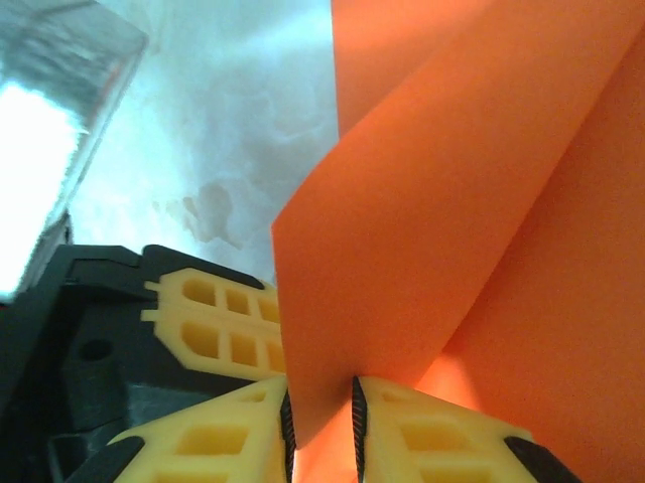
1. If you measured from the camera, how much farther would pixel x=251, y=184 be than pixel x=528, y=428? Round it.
2 in
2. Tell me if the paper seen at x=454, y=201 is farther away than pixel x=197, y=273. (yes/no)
no
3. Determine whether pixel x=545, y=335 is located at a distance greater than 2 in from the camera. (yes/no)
yes
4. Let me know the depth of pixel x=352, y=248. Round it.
3 in
